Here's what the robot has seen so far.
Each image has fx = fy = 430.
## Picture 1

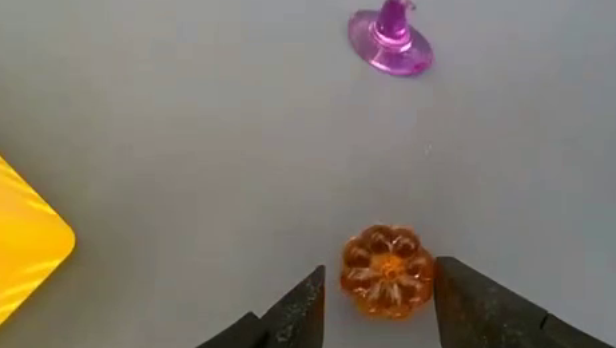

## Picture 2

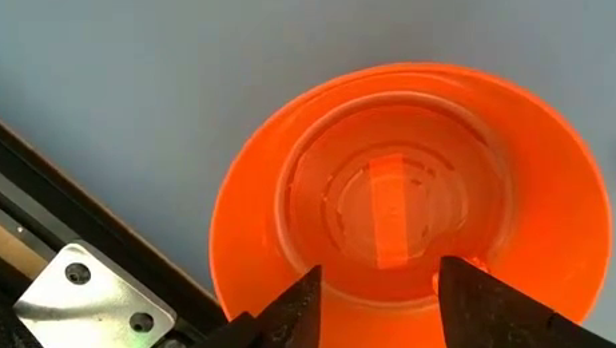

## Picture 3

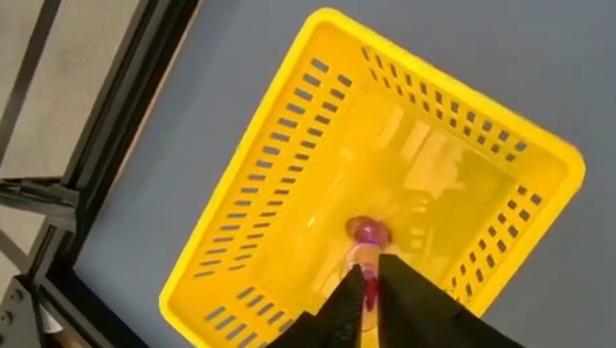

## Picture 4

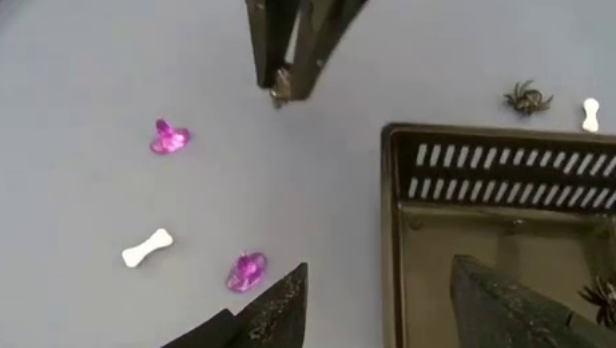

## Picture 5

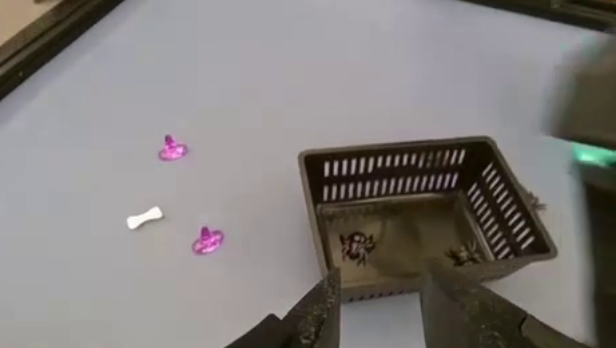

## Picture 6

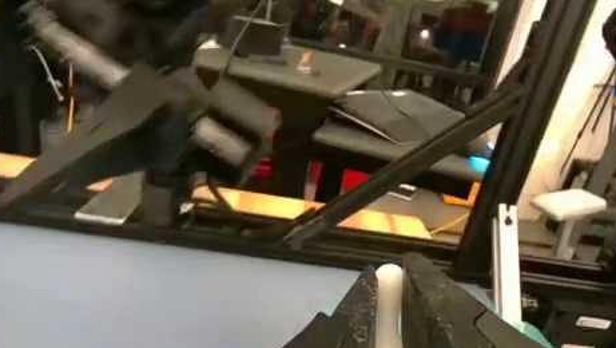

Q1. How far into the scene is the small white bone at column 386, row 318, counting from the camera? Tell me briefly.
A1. 0.086 m from the camera.

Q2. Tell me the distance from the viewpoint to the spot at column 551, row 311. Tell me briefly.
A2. Roughly 0.496 m.

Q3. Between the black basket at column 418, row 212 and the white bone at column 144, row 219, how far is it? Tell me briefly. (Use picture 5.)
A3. Roughly 0.215 m.

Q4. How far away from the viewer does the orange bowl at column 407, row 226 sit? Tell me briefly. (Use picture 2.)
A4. Looks like 0.167 m.

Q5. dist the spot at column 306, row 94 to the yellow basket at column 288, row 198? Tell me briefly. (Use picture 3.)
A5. Around 0.056 m.

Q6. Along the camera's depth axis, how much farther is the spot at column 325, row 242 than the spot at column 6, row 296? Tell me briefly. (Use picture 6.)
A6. Roughly 0.156 m farther from the camera.

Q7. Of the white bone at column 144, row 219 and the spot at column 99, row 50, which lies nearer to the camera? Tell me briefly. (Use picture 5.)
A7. The white bone at column 144, row 219, I think.

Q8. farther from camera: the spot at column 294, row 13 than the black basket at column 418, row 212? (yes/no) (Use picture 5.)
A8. yes

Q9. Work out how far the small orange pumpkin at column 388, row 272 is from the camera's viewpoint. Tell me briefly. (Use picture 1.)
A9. Approximately 0.105 m.

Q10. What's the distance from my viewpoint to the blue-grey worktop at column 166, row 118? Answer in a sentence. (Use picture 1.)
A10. It's 0.121 m away.

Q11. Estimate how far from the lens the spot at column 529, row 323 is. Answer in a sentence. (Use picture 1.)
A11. The depth is 0.067 m.

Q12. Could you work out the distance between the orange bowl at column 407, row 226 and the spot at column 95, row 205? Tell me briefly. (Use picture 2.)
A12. approx 0.124 m

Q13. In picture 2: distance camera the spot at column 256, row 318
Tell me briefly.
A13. Approximately 0.071 m.

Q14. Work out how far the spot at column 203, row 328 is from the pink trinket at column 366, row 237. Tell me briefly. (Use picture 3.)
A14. Best guess: 0.086 m.

